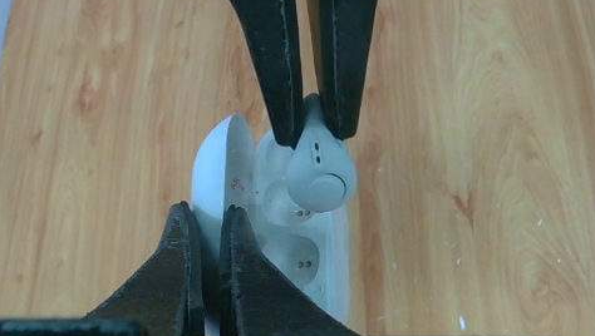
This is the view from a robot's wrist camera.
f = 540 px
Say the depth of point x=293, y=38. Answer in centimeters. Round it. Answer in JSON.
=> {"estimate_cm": 10}
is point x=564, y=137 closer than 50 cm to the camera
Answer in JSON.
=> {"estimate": true}
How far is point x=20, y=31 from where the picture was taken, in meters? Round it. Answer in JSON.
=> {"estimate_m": 0.61}
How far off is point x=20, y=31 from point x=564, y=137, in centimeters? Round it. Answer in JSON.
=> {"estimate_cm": 58}
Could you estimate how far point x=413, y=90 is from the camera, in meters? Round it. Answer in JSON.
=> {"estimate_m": 0.42}
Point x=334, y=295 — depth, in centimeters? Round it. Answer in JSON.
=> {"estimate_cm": 15}
